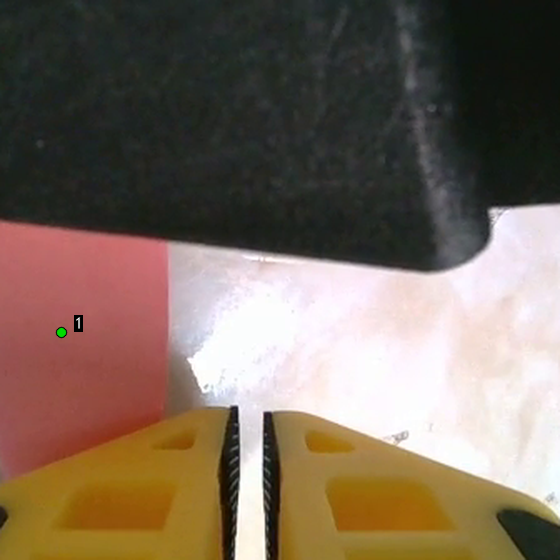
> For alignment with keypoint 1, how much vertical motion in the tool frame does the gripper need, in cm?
up 1.9 cm
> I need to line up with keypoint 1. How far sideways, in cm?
left 2.5 cm
